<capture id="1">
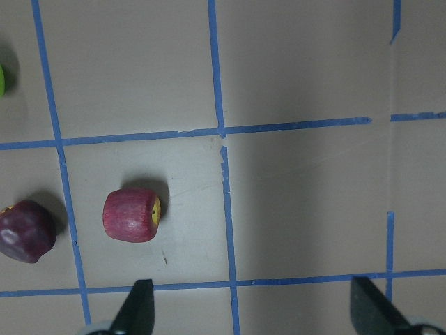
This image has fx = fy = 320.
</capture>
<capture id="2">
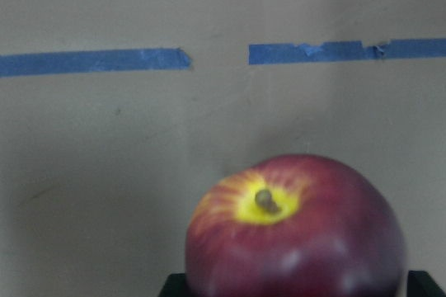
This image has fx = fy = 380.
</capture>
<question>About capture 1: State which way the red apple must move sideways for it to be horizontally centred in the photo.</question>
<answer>Right</answer>
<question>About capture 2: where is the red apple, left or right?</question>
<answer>Right</answer>
